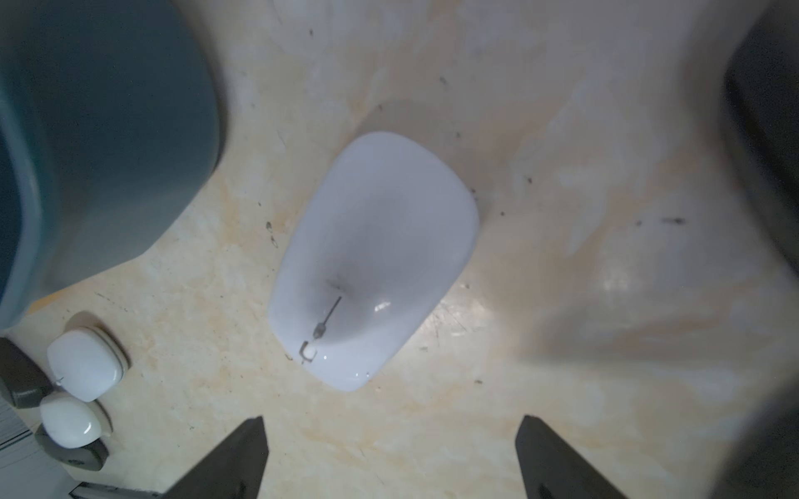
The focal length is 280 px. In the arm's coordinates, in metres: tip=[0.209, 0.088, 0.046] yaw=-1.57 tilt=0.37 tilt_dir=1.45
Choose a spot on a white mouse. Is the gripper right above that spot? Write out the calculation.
White mouse: pixel (378, 253)
Going straight down, the gripper lands at: (424, 351)
Gap right in the picture ≈ -0.016 m
Gap up in the picture ≈ 0.046 m
Picture right, in the arm's axes = (cos(yaw), sin(yaw)) = (cos(-1.57), sin(-1.57)) = (0.001, -1.000)
Picture up, in the arm's axes = (-sin(yaw), cos(yaw)) = (1.000, 0.001)
Move = gap right × picture right + gap up × picture up = -0.016 × (0.001, -1.000) + 0.046 × (1.000, 0.001) = (0.046, 0.016) m
Target = tip + move = (0.209, 0.088) + (0.046, 0.016) = (0.255, 0.104) m
Length of the move = √(0.046² + 0.016²) = 0.049 m
Lined up (within 0.02 m)? 0.049 ≥ 0.02, so no
